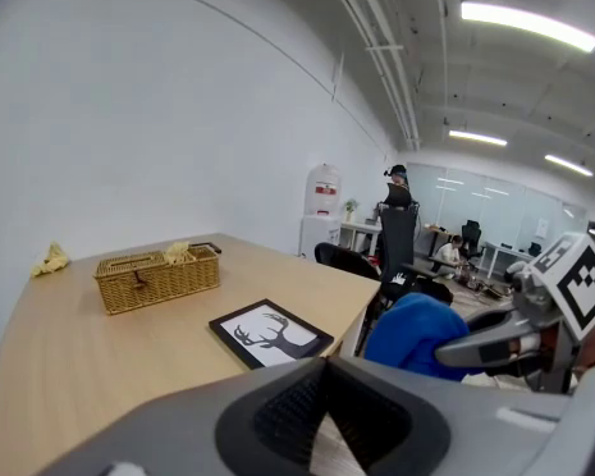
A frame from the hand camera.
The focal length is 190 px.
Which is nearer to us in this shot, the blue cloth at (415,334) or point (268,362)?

blue cloth at (415,334)

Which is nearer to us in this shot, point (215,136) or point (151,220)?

point (151,220)

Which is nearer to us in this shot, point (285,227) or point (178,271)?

point (178,271)

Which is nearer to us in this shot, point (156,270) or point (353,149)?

point (156,270)

